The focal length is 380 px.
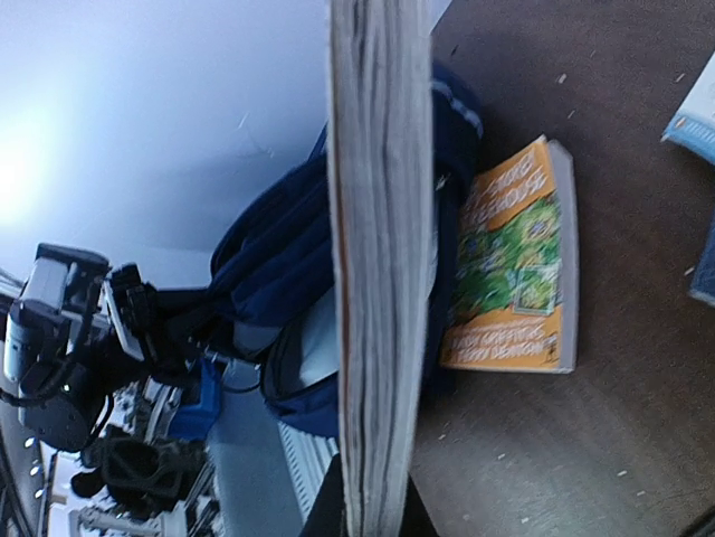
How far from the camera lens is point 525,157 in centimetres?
31.7

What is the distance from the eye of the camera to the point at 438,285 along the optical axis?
0.359m

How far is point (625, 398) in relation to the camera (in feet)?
0.712

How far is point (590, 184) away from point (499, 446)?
244 millimetres

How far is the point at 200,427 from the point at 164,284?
1.336ft

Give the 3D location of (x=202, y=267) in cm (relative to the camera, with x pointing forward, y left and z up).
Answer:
(79.9, 35.9, -0.4)

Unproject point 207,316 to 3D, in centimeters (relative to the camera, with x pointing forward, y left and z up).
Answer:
(32.0, 14.0, -4.5)

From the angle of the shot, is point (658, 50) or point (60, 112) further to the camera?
point (60, 112)

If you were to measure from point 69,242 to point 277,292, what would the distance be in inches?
25.30

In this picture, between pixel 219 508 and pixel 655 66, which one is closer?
pixel 655 66

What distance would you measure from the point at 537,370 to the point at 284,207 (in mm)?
248

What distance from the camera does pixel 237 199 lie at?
741 millimetres

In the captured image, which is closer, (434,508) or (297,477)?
(434,508)

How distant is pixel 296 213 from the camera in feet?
1.043

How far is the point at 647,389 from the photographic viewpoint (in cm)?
20.5

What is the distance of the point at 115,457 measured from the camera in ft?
6.253

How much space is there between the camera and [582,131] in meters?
0.308

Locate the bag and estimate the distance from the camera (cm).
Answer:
[279, 247], 32.0 cm
